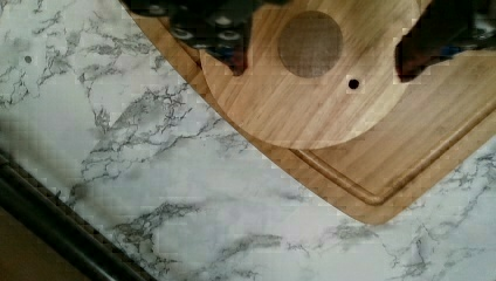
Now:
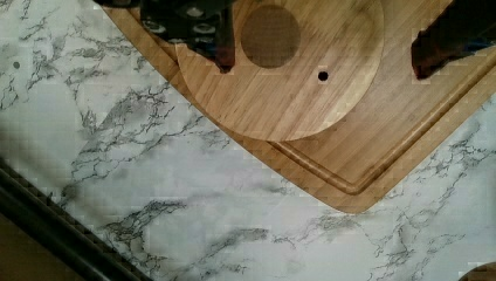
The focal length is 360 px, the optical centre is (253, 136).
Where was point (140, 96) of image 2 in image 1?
[157, 96]
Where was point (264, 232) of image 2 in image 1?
[278, 239]
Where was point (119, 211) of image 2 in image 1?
[129, 212]
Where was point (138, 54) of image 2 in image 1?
[157, 53]
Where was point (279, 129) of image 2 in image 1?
[303, 137]
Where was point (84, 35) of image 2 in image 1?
[101, 31]
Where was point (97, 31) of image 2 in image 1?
[114, 27]
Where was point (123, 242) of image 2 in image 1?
[132, 244]
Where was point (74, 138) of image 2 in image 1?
[85, 137]
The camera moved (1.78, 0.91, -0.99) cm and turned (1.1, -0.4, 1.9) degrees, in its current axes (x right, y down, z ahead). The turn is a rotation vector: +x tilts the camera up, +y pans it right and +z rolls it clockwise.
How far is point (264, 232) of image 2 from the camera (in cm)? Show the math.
Same point in image 1: (278, 239)
Lens distortion: small
With the camera's turn undone = (278, 239) rotated by (-1.1, 0.4, -1.9) degrees = (284, 246)
Disparity in x = 284 - 264 = 20 px
Pixels from centre = 284 - 253 = 31 px
Depth = (focal length × move right - pixels from centre × move ahead) / disparity = (360 × 1.78 - 31 × (-0.99)) / 20 = (640.8 - (-30.69)) / 20 = 671.49 / 20 = 33.6 cm
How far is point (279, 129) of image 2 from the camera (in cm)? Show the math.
Same point in image 1: (303, 137)
Lens distortion: small
With the camera's turn undone = (303, 137) rotated by (-1.1, 0.4, -1.9) degrees = (306, 142)
Disparity in x = 306 - 279 = 27 px
Pixels from centre = 306 - 253 = 53 px
Depth = (focal length × move right - pixels from centre × move ahead) / disparity = (360 × 1.78 - 53 × (-0.99)) / 27 = (640.8 - (-52.47)) / 27 = 693.27 / 27 = 25.7 cm
